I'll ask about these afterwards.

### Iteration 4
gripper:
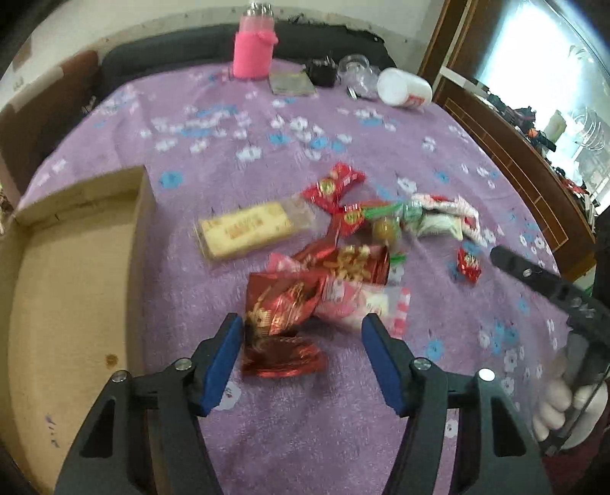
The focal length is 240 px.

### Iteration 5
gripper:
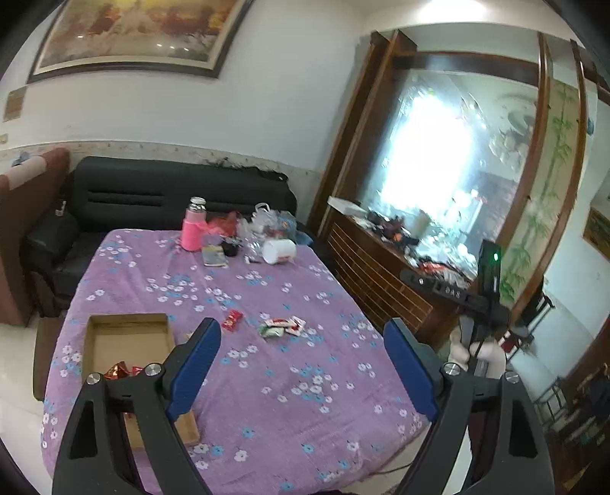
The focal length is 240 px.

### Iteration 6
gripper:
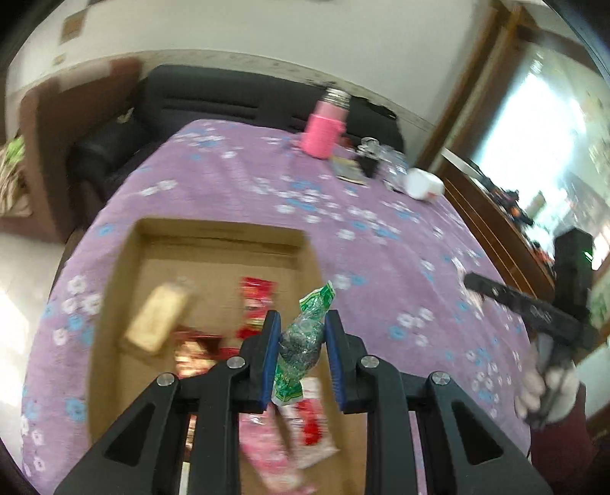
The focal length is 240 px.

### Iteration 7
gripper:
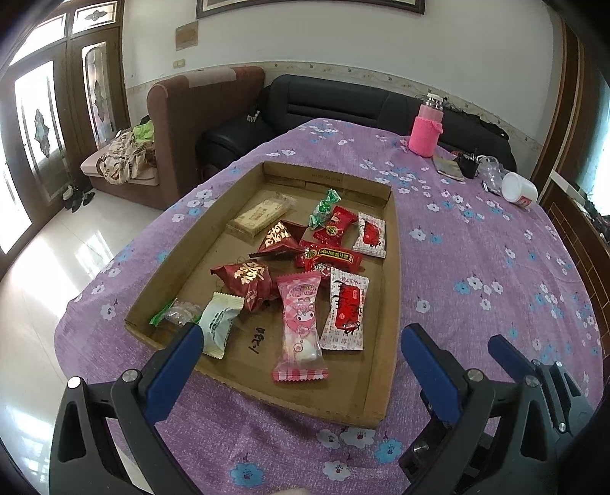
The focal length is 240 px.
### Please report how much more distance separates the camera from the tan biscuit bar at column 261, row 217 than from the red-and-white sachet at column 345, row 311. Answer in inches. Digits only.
3.4

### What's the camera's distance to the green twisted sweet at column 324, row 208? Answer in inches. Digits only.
11.5

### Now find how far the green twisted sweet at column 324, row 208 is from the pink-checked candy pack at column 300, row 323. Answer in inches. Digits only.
6.5

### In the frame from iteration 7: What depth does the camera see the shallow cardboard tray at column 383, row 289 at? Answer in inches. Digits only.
8.8

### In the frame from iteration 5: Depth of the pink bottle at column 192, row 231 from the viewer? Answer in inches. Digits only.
29.3

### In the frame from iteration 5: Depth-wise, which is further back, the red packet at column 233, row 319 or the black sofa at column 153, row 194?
black sofa

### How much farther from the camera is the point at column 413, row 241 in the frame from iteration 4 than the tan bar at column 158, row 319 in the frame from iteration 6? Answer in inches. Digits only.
1.1

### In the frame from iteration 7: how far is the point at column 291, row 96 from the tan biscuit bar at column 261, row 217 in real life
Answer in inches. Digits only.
59.8

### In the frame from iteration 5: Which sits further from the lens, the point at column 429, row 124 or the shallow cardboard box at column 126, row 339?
point at column 429, row 124

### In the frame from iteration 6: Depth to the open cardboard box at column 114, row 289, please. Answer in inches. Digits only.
6.3

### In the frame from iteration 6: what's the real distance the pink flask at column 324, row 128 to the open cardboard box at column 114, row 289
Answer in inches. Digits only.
21.0

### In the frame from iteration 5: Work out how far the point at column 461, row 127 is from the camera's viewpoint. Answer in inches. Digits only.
44.4

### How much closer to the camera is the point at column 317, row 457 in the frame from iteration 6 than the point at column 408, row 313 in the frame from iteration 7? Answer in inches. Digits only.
3.0

